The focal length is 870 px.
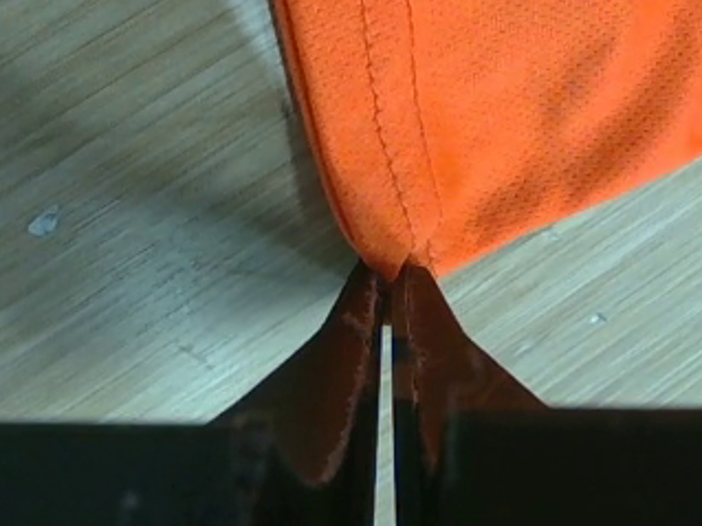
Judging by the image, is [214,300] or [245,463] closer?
[245,463]

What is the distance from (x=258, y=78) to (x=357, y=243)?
0.037 m

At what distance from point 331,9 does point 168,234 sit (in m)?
0.041

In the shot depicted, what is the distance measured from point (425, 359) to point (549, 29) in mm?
63

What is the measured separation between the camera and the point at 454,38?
12.5cm

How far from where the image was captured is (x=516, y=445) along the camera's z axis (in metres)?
0.034

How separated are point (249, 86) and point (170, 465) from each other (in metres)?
0.087

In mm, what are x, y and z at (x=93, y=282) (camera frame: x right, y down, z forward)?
(-37, 3, 127)

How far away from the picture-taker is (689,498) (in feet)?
0.107

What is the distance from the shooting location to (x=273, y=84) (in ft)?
0.382

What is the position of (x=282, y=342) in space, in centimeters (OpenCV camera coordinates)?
(-1.2, 1.4, 15.8)

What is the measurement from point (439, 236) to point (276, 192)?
0.114 feet

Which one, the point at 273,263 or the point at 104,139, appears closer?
the point at 104,139

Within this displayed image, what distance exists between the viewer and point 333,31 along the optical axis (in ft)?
0.371

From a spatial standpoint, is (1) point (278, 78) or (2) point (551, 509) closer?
(2) point (551, 509)

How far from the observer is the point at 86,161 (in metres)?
0.112

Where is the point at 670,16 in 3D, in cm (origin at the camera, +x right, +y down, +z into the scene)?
(5.6, -4.3, 14.5)

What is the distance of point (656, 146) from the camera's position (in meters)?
0.164

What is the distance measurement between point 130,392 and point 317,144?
5.5 centimetres

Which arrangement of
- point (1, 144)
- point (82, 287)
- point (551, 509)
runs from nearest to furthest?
point (551, 509) → point (1, 144) → point (82, 287)

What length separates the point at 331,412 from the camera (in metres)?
0.085

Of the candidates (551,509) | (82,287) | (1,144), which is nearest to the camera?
(551,509)

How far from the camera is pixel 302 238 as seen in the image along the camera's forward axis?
14.1 centimetres
